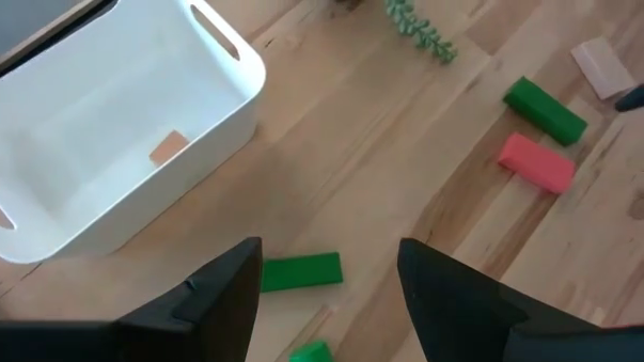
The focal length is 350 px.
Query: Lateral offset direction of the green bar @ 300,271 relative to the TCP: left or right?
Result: left
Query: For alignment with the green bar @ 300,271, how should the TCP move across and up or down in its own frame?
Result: left by 1.4 centimeters and down by 9.2 centimeters
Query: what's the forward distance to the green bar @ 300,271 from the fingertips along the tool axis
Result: 13.6 centimeters
